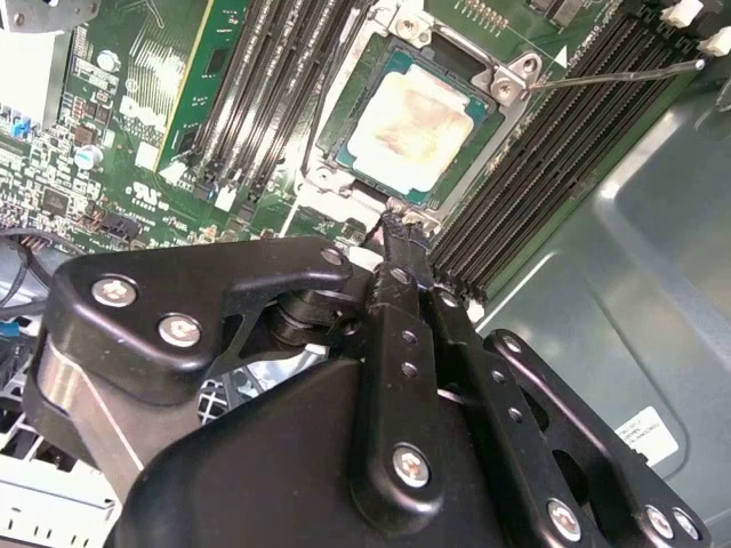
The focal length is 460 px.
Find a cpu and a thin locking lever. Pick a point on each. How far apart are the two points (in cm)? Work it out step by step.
Cpu: at (408, 120), depth: about 18.7 cm
Thin locking lever: at (617, 77), depth: about 17.9 cm
Offset in the image plane: about 8.4 cm
Depth offset = 18.7 - 17.9 = 0.8 cm
Total distance = sqrt(offset in the image plane^2 + depth offset^2) = sqrt(8.4^2 + 0.8^2) = 8.4 cm
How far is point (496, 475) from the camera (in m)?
0.074
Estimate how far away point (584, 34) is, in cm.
17.5
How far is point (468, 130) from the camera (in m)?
0.190
